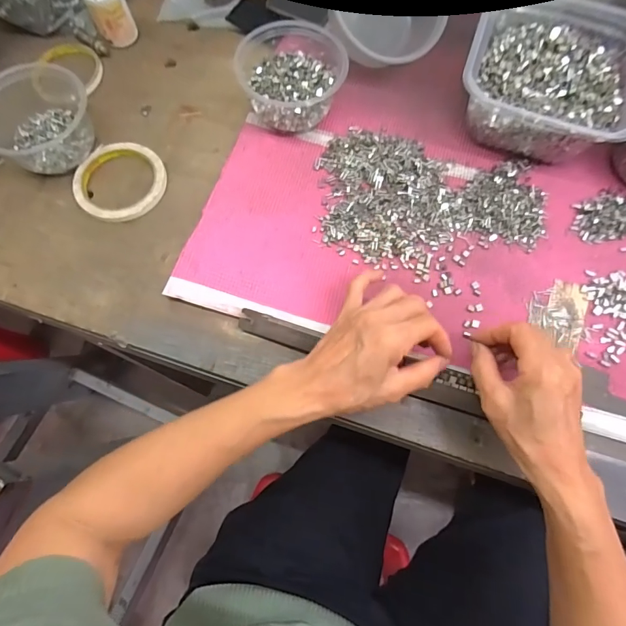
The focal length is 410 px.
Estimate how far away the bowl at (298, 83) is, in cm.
46.1
